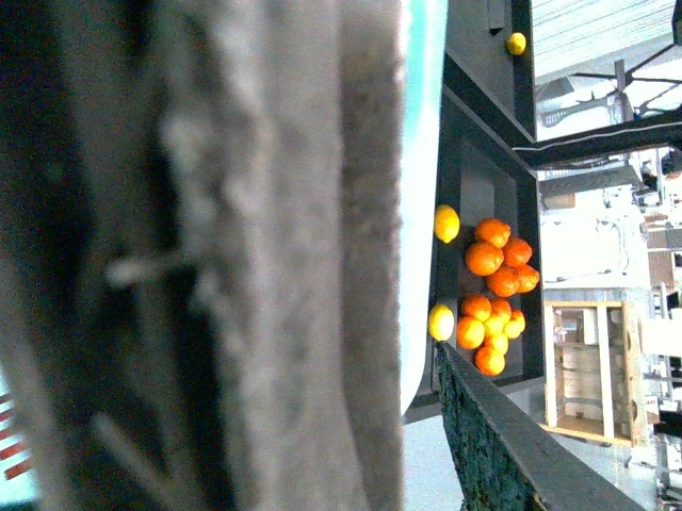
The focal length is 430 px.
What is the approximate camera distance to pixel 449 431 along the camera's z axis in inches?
3.62

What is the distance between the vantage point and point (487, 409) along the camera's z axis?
7.5 centimetres

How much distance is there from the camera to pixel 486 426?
0.073 meters

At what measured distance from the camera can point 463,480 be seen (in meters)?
0.084

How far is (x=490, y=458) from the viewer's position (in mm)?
72

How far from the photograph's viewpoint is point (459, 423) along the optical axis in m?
0.085

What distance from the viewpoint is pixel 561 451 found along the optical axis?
0.216ft

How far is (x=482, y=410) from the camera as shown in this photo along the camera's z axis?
0.075 meters
